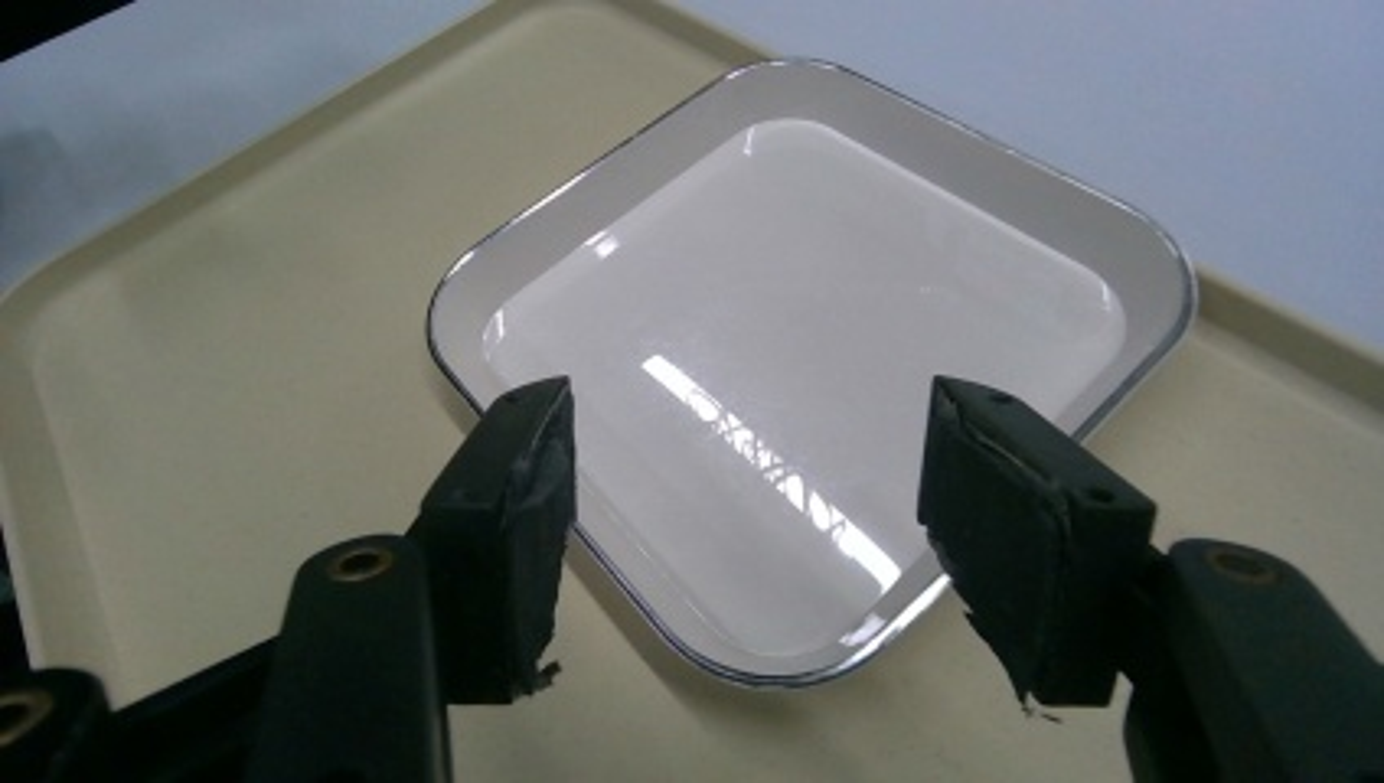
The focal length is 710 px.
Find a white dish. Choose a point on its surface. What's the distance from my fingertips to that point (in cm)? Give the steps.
Where the fingertips would meet: pixel (746, 445), depth ≈ 11.2 cm
White dish: pixel (811, 252), depth ≈ 20.5 cm
Ahead = object depth − fingertip depth = 20.5 − 11.2 = 9.3 cm
Right of the fingertips ≈ 2.6 cm
Down from the fingertips ≈ -4.9 cm
Total distance = √(ahead² + right² + down²) = √(9.3² + 2.6² + (-4.9)²) = 10.8 cm
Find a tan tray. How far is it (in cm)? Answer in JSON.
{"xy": [233, 412], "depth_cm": 21.4}
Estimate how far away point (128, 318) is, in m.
0.24
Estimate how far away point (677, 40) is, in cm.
27.0
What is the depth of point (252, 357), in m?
0.23
